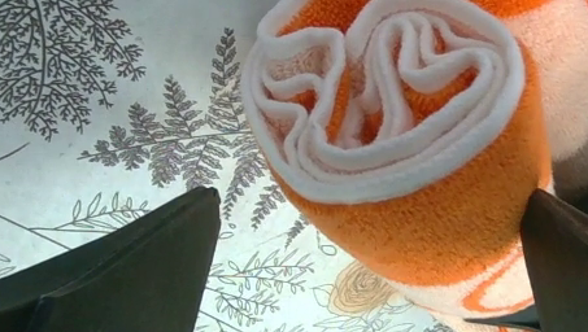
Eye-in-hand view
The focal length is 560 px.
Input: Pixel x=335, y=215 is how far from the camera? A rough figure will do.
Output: roughly 0.13 m
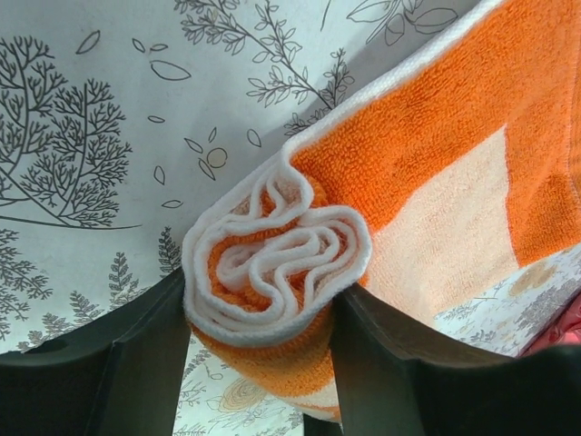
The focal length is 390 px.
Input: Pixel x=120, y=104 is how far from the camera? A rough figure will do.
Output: roughly 0.10 m
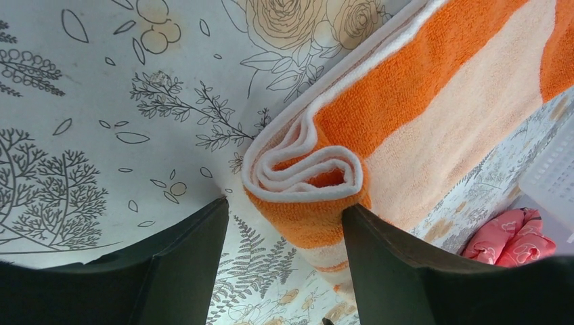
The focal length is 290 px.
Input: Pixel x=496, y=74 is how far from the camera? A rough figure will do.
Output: roughly 0.22 m
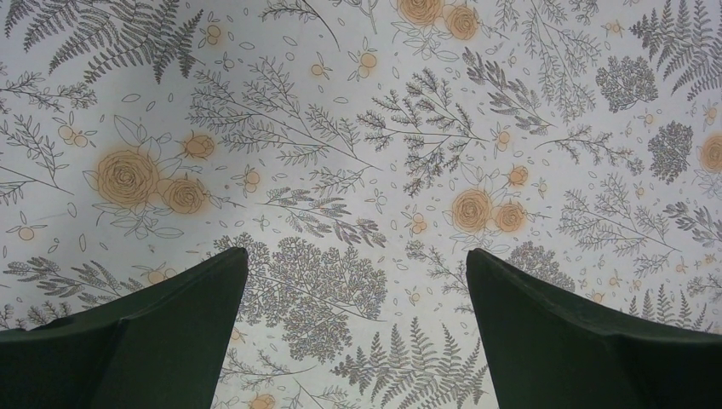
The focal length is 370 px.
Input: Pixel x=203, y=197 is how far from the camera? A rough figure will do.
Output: roughly 0.28 m
